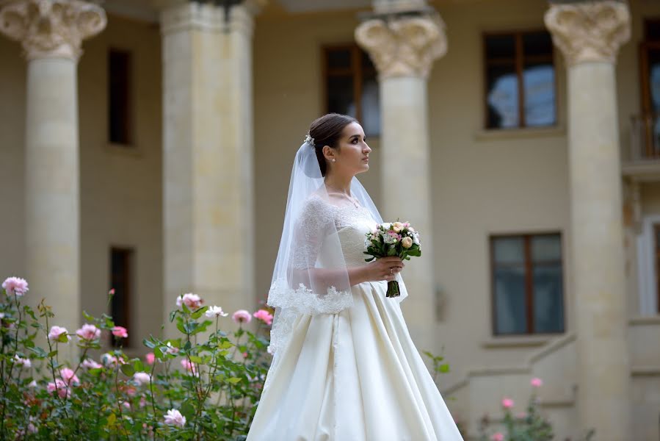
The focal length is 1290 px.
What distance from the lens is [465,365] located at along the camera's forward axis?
2450 cm

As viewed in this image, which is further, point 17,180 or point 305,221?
point 17,180

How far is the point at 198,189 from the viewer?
21062mm

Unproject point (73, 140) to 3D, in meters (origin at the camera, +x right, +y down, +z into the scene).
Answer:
(-3.96, -1.24, 19.92)

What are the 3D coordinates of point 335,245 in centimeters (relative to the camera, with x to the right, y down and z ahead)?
(3, 12, 650)

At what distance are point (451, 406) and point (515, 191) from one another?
198 inches

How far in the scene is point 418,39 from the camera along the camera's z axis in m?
21.4

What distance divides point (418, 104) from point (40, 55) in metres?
6.25

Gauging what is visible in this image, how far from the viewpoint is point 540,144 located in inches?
989

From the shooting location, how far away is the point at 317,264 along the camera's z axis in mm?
6566

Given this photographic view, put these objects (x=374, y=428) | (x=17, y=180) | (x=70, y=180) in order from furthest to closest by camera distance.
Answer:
(x=17, y=180) → (x=70, y=180) → (x=374, y=428)

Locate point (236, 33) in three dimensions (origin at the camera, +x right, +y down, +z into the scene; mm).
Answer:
(-1552, -3110, 21500)

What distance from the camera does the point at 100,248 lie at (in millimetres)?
24609

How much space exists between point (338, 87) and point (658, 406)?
9.20 metres

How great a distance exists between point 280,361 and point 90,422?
94.0 inches

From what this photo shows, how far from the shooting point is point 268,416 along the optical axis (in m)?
6.38

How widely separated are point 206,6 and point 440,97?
19.9 feet

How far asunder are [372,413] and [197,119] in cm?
1539

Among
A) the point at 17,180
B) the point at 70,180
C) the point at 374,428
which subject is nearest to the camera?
the point at 374,428

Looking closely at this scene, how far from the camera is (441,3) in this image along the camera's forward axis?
25109 millimetres

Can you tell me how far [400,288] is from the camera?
6883mm

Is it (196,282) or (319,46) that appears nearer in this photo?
(196,282)

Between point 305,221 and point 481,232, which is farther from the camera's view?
point 481,232
